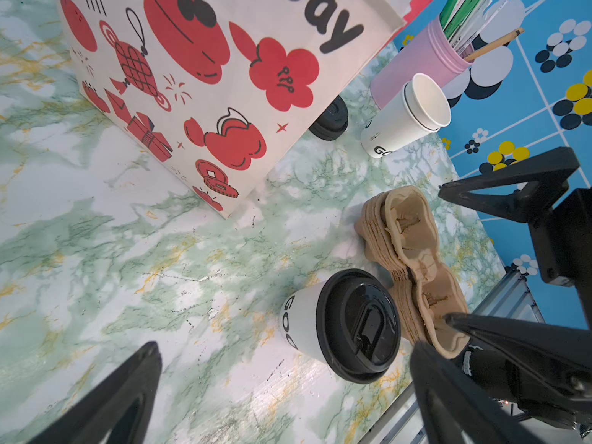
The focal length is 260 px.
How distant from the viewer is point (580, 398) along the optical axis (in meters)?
0.16

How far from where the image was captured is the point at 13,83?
0.780ft

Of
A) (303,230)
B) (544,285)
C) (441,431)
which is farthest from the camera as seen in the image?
(544,285)

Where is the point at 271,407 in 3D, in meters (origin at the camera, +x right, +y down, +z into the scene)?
(-0.027, 0.187, 0.289)

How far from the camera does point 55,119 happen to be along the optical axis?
0.815ft

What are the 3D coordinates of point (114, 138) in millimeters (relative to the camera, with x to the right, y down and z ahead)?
(-204, -88, 273)

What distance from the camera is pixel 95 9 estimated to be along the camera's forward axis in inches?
6.24

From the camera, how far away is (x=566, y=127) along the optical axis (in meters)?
0.52

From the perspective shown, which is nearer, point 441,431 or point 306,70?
point 441,431

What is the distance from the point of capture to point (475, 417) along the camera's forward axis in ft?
0.23

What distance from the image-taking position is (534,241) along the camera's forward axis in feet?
0.71

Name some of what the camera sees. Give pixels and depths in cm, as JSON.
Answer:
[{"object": "red-and-white paper bag", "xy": [219, 93], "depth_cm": 16.4}, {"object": "brown pulp cup carrier", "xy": [414, 252], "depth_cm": 37.2}]

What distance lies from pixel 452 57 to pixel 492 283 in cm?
43.5

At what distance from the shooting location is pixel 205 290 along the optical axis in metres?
0.28

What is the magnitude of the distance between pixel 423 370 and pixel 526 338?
0.10m

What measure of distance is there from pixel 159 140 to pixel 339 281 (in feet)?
0.70

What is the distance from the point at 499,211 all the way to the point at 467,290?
0.37 m

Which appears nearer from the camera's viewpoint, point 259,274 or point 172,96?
point 172,96
